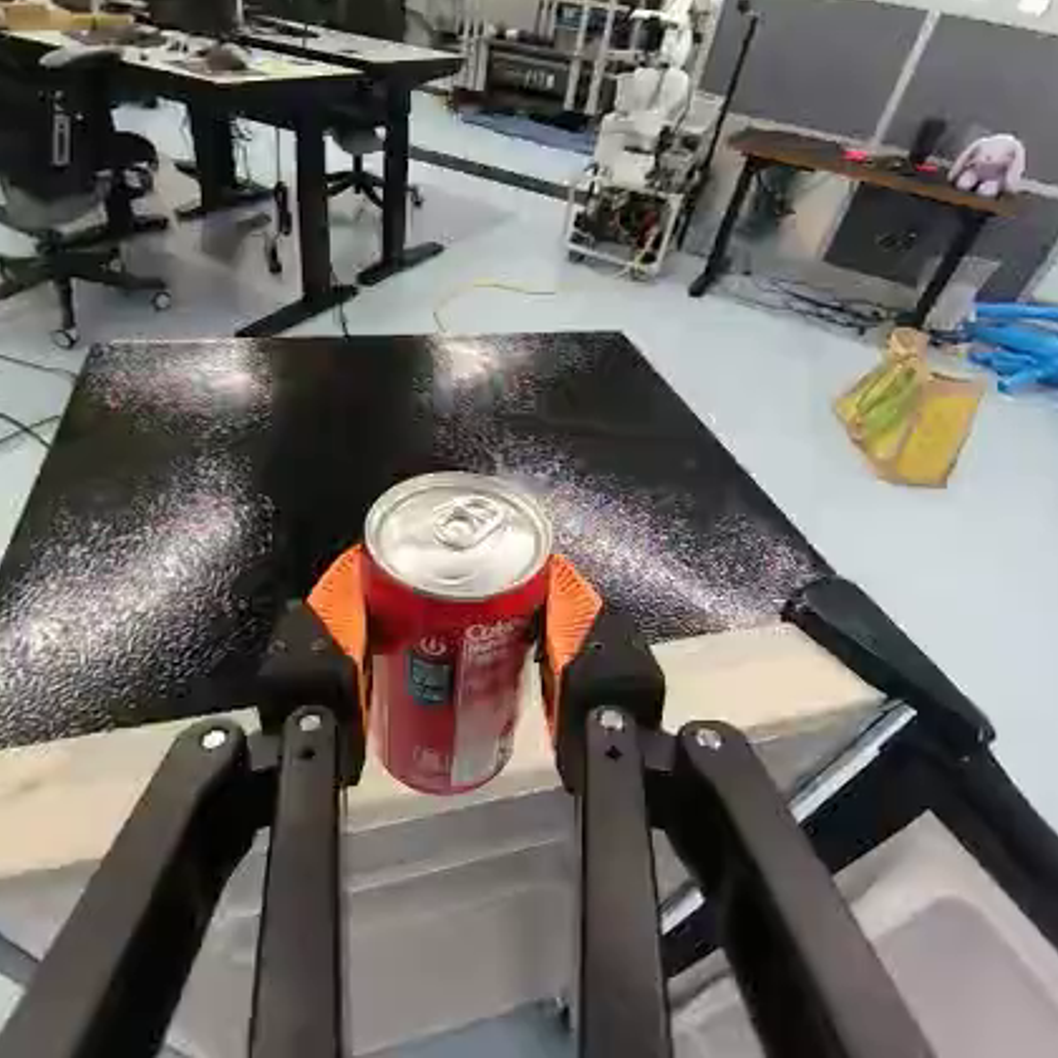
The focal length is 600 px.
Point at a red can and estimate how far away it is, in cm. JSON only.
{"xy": [459, 542], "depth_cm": 13.2}
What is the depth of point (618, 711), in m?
0.13
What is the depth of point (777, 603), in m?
0.34
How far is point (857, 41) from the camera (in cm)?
247.9
